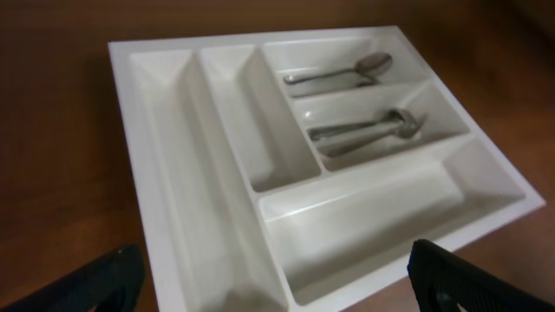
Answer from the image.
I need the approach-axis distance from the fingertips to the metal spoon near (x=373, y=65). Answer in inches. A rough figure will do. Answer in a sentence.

That'd be 16 inches.

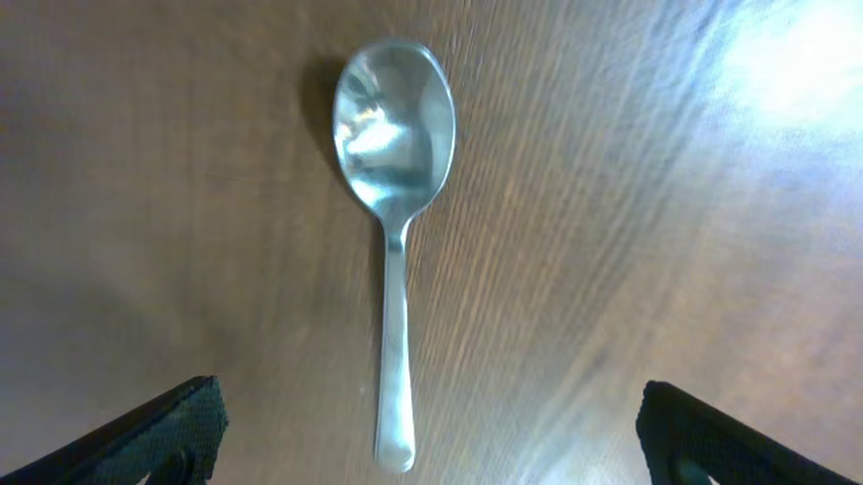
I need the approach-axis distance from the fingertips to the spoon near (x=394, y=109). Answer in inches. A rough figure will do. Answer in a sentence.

That'd be 3 inches.

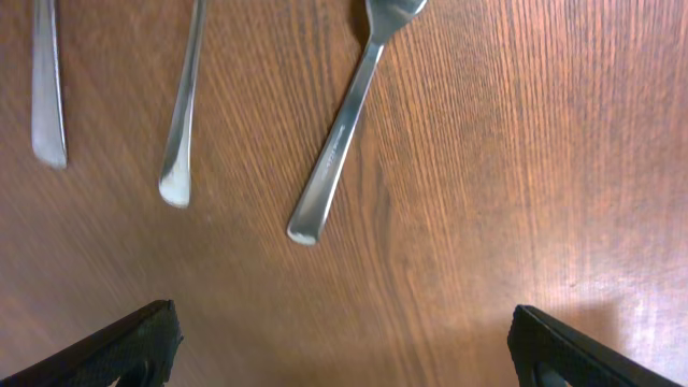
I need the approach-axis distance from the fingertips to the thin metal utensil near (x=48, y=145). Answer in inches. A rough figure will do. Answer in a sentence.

That'd be 5 inches.

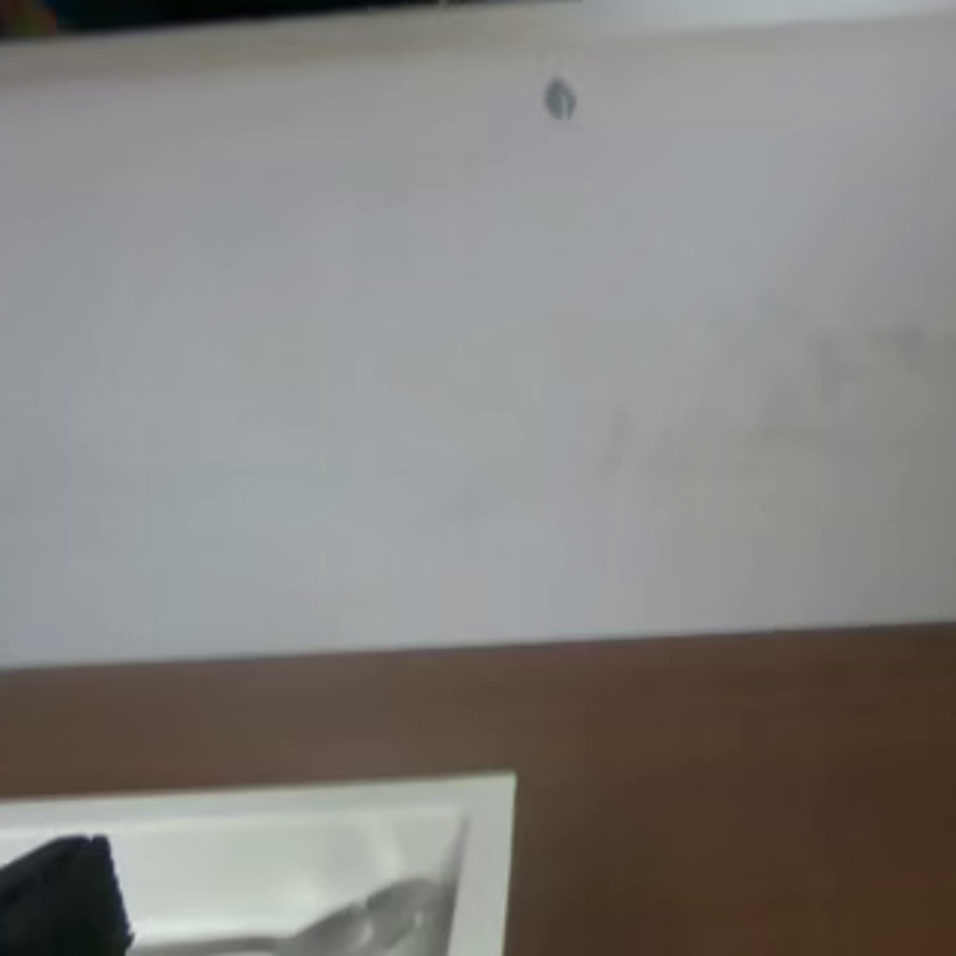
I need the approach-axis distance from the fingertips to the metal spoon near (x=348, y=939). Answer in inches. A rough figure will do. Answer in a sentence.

That'd be 8 inches.

